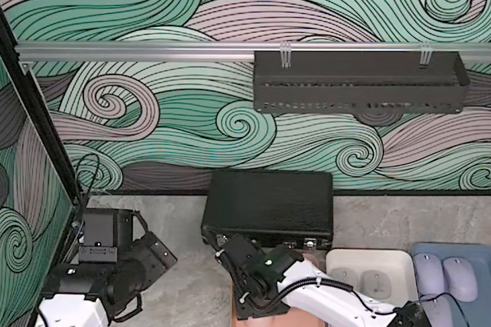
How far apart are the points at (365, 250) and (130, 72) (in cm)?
64.8
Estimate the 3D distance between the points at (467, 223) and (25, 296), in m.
1.018
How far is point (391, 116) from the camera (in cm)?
112.1
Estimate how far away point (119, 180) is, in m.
1.261
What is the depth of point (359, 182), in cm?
125.4
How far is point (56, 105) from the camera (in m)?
1.092
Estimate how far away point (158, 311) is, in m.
1.022
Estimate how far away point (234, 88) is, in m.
1.065
